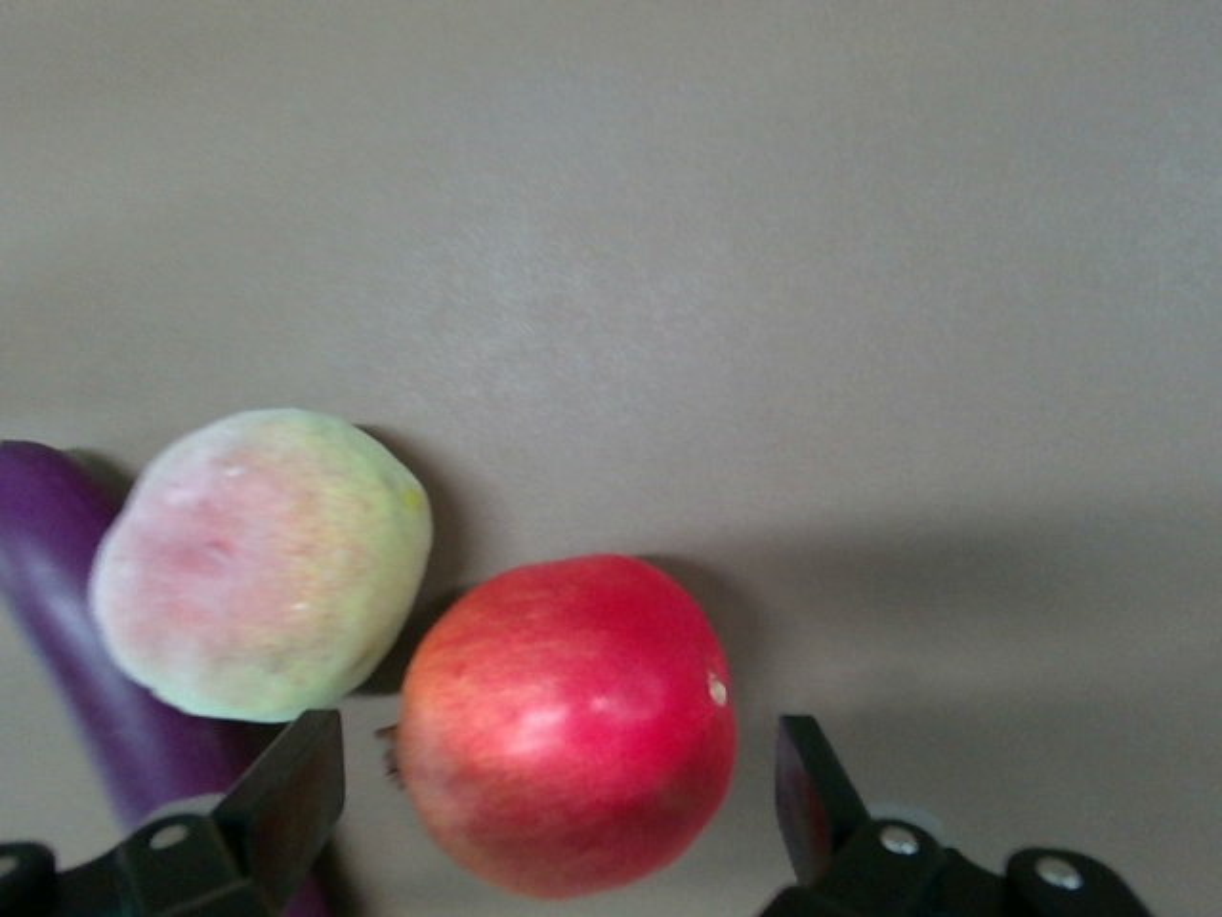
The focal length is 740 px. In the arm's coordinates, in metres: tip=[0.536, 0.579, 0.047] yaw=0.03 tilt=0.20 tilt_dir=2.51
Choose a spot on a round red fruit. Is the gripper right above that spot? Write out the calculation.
Round red fruit: at (569, 723)
Spot straight below the gripper: (567, 730)
Offset right in the image ≈ 0.004 m
Offset up in the image ≈ 0.008 m
Image right, in the arm's axes = (cos(yaw), sin(yaw)) = (cos(0.03), sin(0.03)) = (1.000, 0.030)
Image up, in the arm's axes = (-sin(yaw), cos(yaw)) = (-0.030, 1.000)
Move = offset right × image right + offset up × image up = 0.004 × (1.000, 0.030) + 0.008 × (-0.030, 1.000) = (0.004, 0.008) m
Goal = tip + move = (0.536, 0.579) + (0.004, 0.008) = (0.540, 0.587) m
Distance to move = √(0.004² + 0.008²) = 0.009 m
Lined up (within 0.02 m)? 0.009 < 0.02, so yes
